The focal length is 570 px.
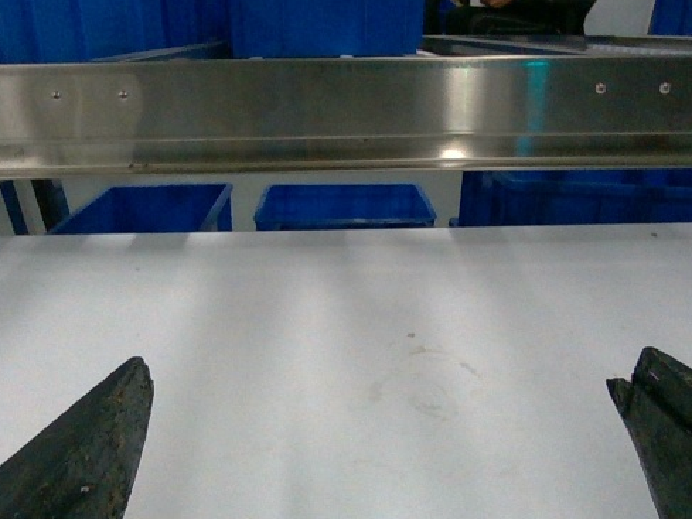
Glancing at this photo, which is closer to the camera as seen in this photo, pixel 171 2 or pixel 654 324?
pixel 654 324

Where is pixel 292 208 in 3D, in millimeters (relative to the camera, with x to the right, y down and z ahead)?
(-139, -131, 1491)

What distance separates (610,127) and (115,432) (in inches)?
20.70

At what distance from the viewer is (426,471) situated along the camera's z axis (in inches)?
13.35

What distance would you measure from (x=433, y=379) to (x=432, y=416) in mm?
35

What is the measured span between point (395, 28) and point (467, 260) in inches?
21.30

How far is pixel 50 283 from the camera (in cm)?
51.4

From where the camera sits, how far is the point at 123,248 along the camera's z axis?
22.26 inches

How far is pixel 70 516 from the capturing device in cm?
7.6

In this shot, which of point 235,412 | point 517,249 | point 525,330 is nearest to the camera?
point 235,412

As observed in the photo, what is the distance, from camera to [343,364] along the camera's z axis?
1.376 feet

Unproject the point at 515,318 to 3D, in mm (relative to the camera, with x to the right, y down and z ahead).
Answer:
(137, 48, 466)

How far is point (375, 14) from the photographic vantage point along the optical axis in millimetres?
920

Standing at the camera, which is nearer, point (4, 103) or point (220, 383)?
point (220, 383)

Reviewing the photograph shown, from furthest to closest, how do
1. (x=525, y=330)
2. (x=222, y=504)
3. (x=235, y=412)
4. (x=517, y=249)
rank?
(x=517, y=249) → (x=525, y=330) → (x=235, y=412) → (x=222, y=504)

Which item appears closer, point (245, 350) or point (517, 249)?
point (245, 350)

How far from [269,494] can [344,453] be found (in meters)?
0.05

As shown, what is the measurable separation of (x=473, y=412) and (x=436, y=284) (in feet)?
0.50

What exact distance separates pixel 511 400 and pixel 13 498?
1.179 feet

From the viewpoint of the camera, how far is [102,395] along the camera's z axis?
0.283 feet

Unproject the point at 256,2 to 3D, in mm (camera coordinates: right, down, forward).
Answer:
(-141, -411, 907)

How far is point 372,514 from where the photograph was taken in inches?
12.39

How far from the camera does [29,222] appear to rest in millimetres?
1331
